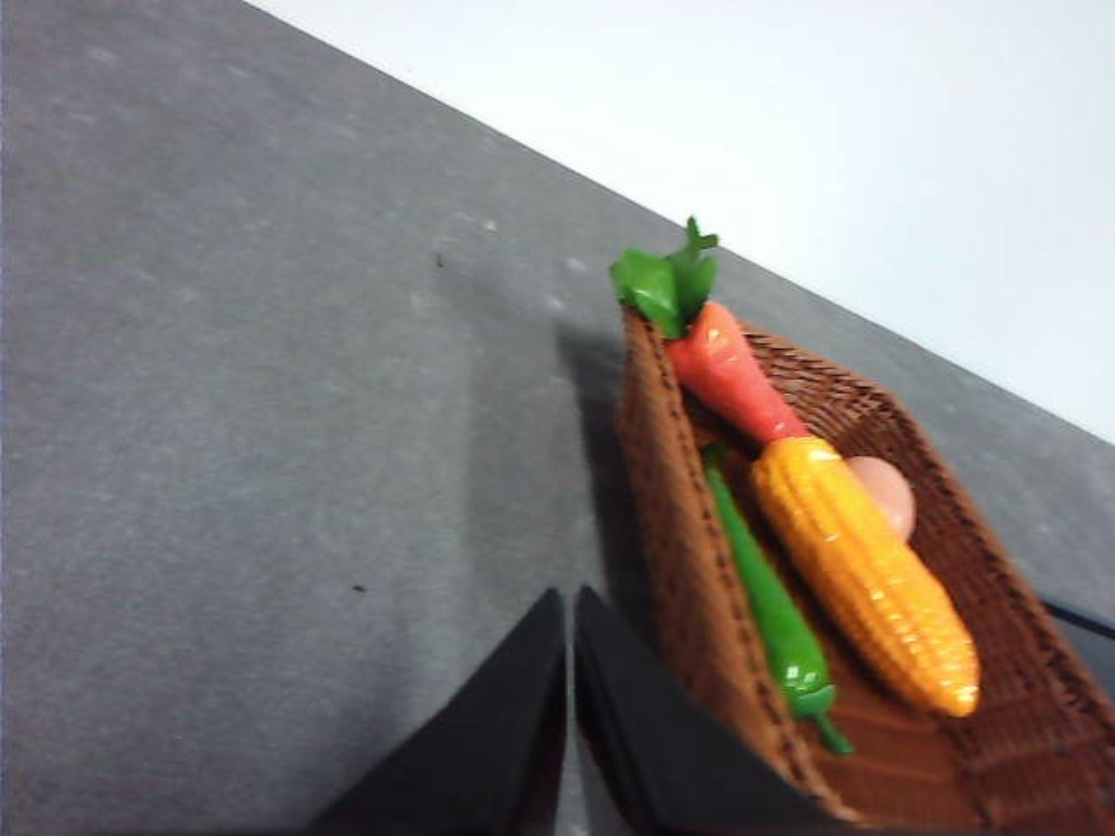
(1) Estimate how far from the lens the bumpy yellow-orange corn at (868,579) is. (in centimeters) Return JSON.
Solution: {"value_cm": 33.1}
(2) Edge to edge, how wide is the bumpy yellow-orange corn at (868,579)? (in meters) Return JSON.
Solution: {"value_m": 0.043}
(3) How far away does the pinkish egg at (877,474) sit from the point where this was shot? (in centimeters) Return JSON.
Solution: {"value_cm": 40.9}
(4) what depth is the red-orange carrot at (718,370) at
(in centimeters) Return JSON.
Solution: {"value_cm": 39.0}
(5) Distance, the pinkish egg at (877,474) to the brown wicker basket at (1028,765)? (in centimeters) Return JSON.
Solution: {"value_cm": 14.5}
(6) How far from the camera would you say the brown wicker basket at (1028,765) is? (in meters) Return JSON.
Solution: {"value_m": 0.319}
